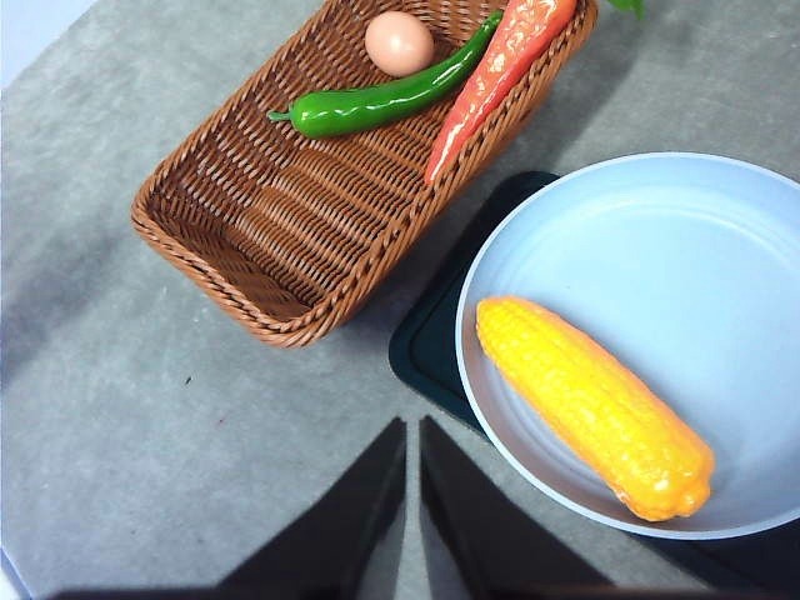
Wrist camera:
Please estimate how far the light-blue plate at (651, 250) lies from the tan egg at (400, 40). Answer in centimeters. about 22.5 centimetres
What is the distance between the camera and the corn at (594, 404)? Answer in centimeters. about 25.0 centimetres
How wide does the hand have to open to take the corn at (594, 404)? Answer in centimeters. about 4.5 centimetres
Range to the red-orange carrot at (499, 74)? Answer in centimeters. about 33.2 centimetres
